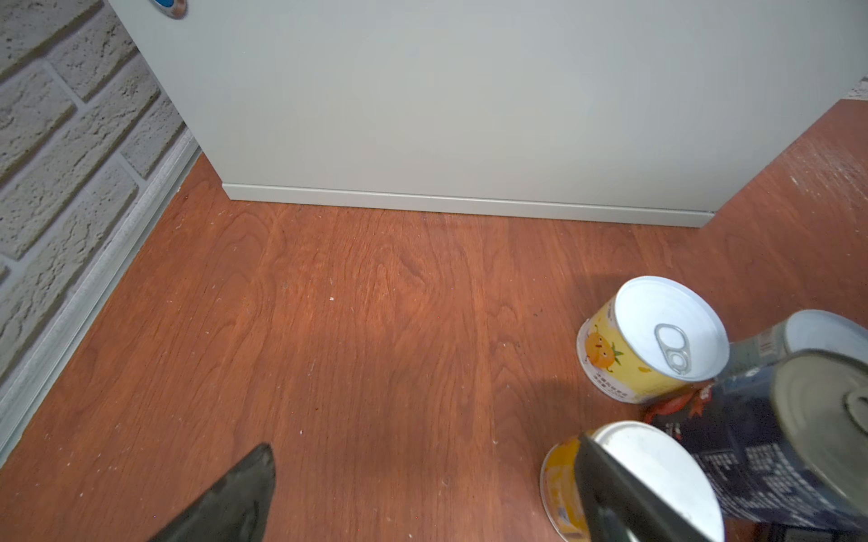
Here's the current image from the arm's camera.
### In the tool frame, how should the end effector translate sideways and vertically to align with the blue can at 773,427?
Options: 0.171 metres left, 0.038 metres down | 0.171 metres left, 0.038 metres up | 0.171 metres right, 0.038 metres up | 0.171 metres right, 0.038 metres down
0.171 metres right, 0.038 metres down

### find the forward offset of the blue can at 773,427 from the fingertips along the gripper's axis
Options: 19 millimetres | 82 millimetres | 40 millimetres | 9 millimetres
40 millimetres

